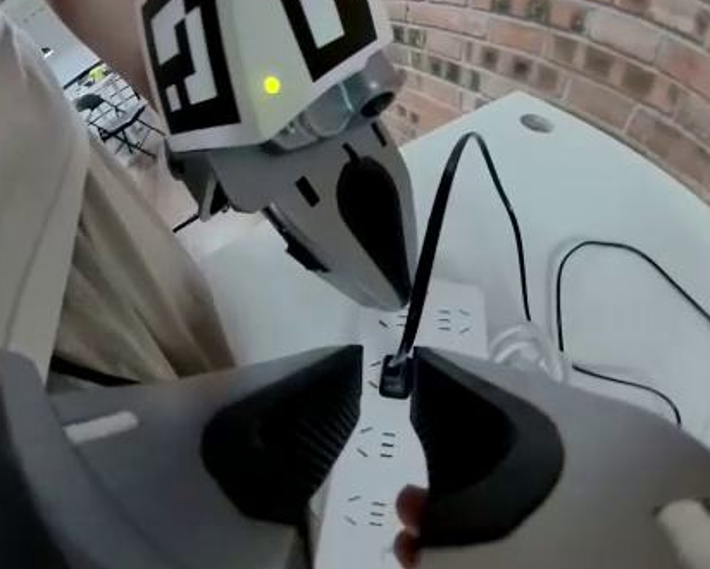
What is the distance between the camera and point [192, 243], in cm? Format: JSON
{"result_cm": 138.7}

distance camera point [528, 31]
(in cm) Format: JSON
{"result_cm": 24.6}

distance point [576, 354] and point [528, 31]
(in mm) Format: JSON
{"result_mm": 505}

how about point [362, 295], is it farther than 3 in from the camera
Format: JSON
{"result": true}

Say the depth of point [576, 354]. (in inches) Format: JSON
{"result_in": 6.9}

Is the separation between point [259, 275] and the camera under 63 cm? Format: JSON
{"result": true}

